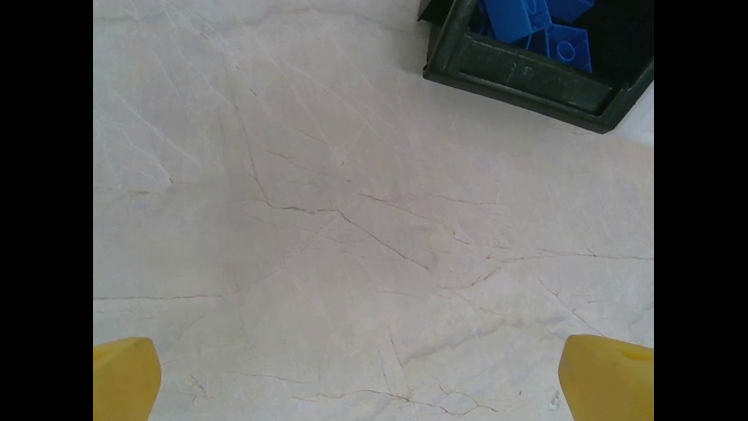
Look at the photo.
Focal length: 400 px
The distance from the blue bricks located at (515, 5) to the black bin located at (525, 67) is 3.2 cm.
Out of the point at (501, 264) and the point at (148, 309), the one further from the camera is the point at (501, 264).
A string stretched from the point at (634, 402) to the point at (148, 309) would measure 18.0 cm.
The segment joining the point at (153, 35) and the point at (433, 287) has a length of 19.6 cm.
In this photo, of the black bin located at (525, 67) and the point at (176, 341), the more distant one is the black bin located at (525, 67).
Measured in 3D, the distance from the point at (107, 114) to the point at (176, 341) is 11.2 cm.
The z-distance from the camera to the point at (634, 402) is 7.3 cm.
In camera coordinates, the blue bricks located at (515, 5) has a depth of 20.8 cm.
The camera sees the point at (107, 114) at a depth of 18.4 cm.
